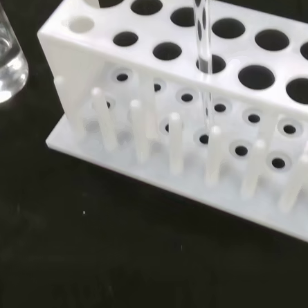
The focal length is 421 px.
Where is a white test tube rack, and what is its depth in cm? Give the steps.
Pixel: (65, 61)
Opposite edges: (183, 196), (252, 10)
Size in the image = √((252 − 183)² + (196 − 10)²) = 198 px
Real size ≈ 13.3 cm
Distance = focal length × real size ÷ size in the image = 421 × 13.3 ÷ 198 = 28.3 cm
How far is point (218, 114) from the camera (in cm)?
33.2
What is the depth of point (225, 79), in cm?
24.3
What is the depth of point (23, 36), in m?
0.39
